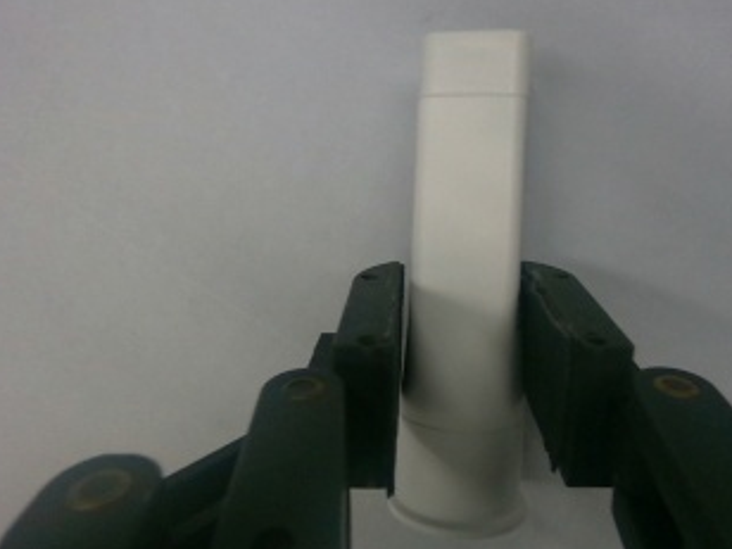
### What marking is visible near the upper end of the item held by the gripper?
A thin, straight seam line runs across the item near its upper end.

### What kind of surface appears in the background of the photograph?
The background is a plain, light grey or off-white surface.

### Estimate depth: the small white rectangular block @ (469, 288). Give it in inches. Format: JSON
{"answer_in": 3.1}

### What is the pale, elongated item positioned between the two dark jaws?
It is a long, white, roughly rectangular object with a rounded, flared end.

